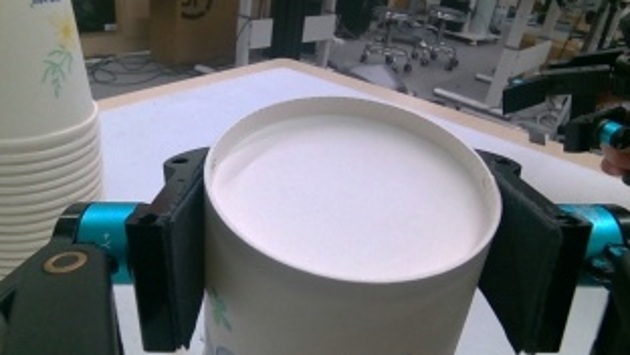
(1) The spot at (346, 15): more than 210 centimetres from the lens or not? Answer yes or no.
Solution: yes
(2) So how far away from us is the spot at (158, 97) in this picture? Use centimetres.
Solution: Looks like 51.4 centimetres.
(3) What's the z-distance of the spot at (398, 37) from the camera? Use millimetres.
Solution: Somewhere near 3908 millimetres.
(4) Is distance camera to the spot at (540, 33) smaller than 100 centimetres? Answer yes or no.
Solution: no
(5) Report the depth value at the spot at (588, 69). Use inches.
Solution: The spot at (588, 69) sits about 14.1 inches away.
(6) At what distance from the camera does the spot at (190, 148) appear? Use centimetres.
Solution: Maybe 41.7 centimetres.
